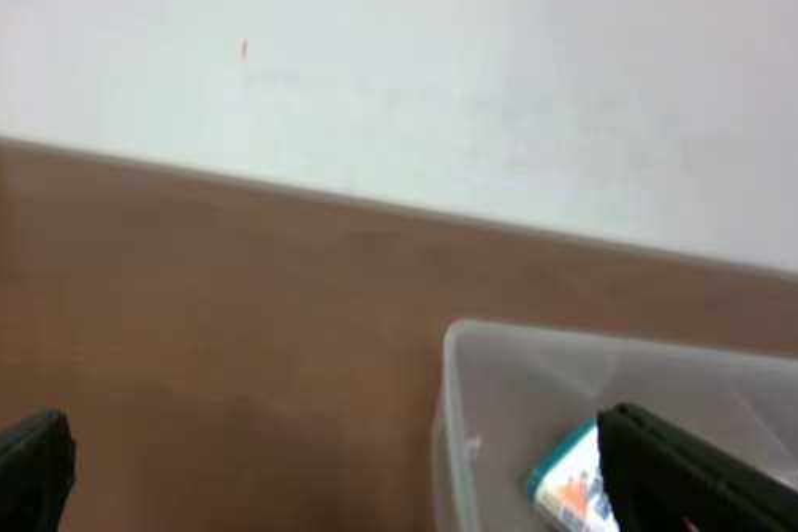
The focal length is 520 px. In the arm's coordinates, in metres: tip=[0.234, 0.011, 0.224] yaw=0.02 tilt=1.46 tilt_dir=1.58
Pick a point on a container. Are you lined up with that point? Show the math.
Container: pixel (531, 380)
Spot straight below the gripper: below the picture
Error right in the picture ≈ 0.150 m
Error up in the picture ≈ 0.194 m
Picture right, in the arm's axes = (cos(yaw), sin(yaw)) = (cos(0.02), sin(0.02)) = (1.000, 0.020)
Picture up, in the arm's axes = (-sin(yaw), cos(yaw)) = (-0.020, 1.000)
Move = error right × picture right + error up × picture up = 0.150 × (1.000, 0.020) + 0.194 × (-0.020, 1.000) = (0.146, 0.197) m
New position = tip + move = (0.234, 0.011) + (0.146, 0.197) = (0.380, 0.208) m
Distance to move = √(0.146² + 0.197²) = 0.245 m
Lined up (within 0.02 m)? 0.245 ≥ 0.02, so no
